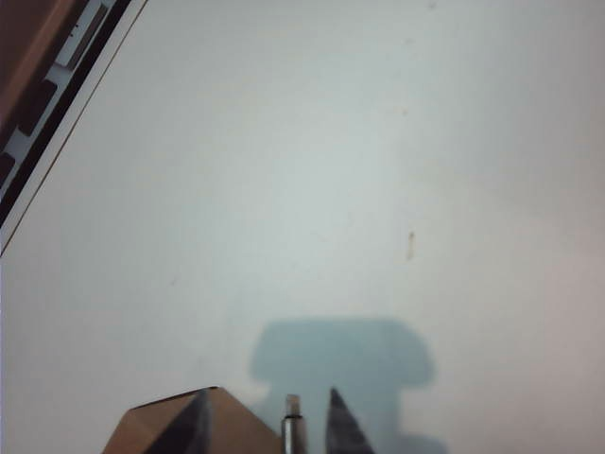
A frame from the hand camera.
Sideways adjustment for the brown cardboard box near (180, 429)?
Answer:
0.6 inches to the left
